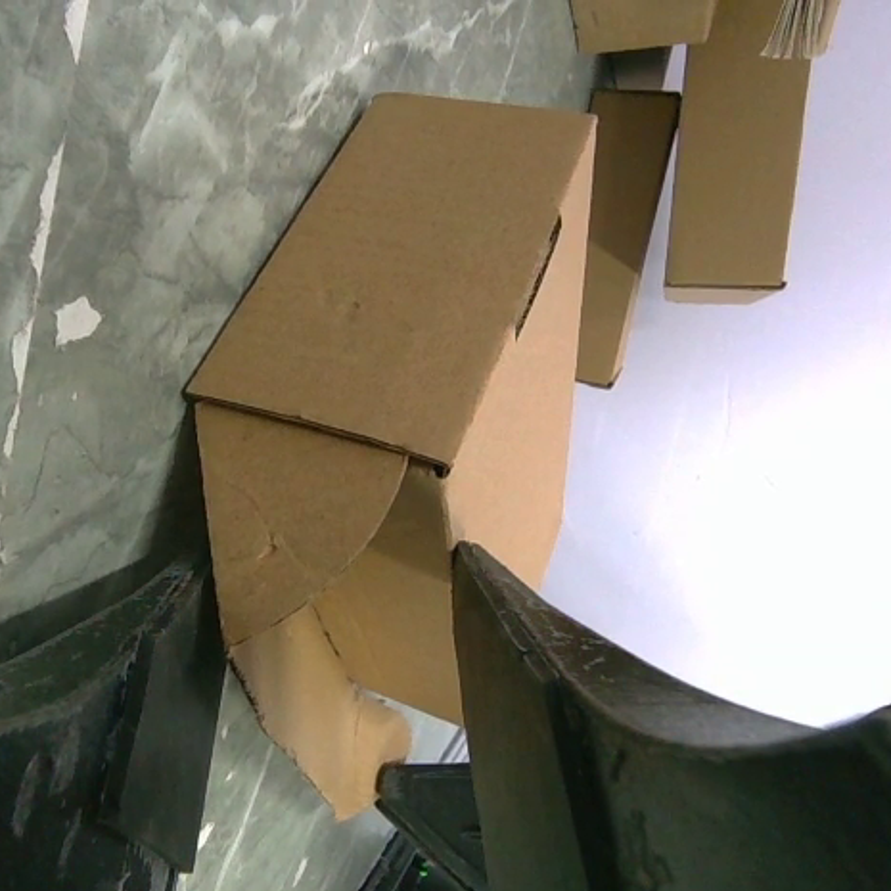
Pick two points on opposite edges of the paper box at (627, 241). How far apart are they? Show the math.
Actual span ≈ 17.2 cm
Endpoints: (621, 366), (635, 92)
Span in the image = √((635 - 621)² + (366 - 92)²) = 274 px
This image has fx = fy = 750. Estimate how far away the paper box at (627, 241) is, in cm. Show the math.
Depth = focal length × actual span / span in the image = 750 × 17.2 / 274 = 47.1 cm
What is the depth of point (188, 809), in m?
0.12
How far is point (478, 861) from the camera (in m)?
0.27
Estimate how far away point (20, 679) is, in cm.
8.0
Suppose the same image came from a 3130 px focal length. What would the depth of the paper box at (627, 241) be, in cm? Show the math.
Depth = focal length × actual span / span in the image = 3130 × 17.2 / 274 = 196.5 cm
